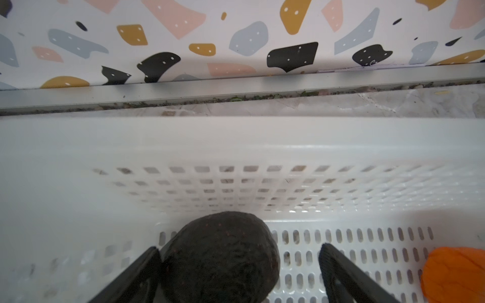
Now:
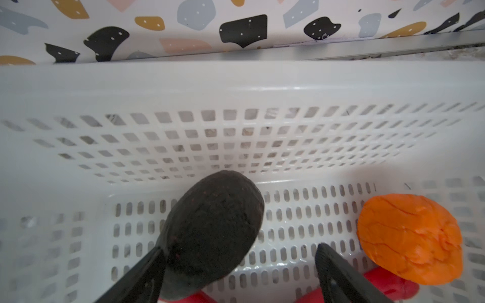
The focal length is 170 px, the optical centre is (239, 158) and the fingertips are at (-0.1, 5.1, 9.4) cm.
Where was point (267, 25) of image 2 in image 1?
[316, 52]
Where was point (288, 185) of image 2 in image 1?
[331, 225]
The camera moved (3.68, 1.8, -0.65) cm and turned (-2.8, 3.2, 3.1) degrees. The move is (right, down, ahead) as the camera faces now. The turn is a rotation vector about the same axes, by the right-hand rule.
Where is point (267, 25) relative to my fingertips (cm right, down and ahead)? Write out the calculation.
In image 1: (316, 52)
Lens distortion: small
Without the rotation = (316, 52) rotated by (2.8, -3.2, -3.1) degrees = (301, 39)
Shift in x = 301 - 267 = 34 px
Pixels from centre = 301 - 239 = 62 px
Depth = (focal length * move right - pixels from centre * move ahead) / shift = (170 * 3.68 - 62 * (-0.65)) / 34 = (625.6 - (-40.3)) / 34 = 665.9 / 34 = 19.6 cm
Right of the camera ~ 3.2 cm
Down from the camera ~ -14.4 cm
Offset = (right, down, depth) - fingertips = (3.2, -14.4, 19.6) - (-0.1, 5.1, 9.4) = (3.3, -19.5, 10.2) cm
Between the fingers? no
